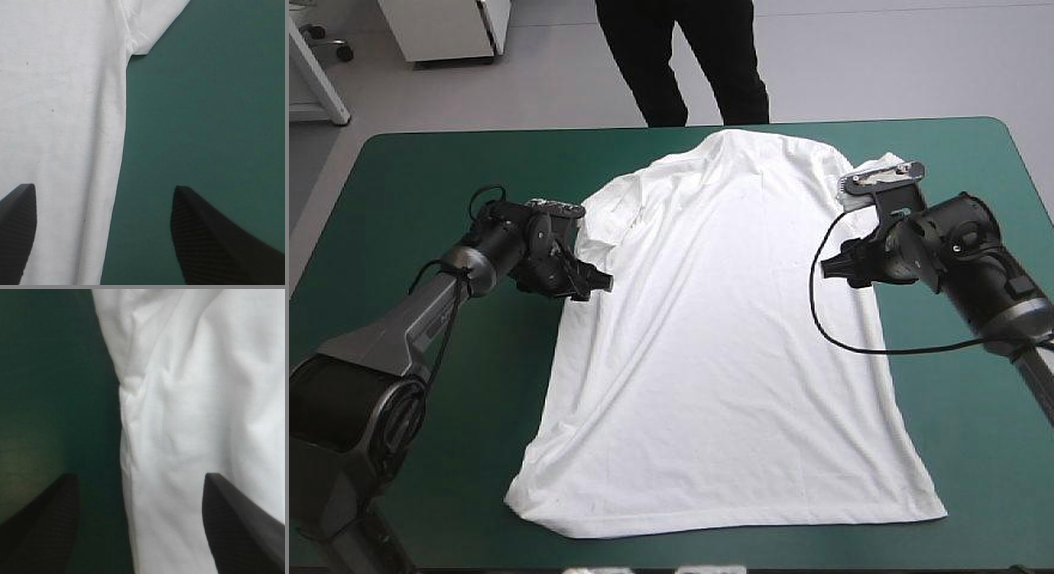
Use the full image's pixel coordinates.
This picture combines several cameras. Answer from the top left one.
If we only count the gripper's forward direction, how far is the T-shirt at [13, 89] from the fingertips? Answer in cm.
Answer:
Around 17.4 centimeters.
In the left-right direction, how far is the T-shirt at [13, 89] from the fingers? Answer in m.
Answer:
Left 0.086 meters.
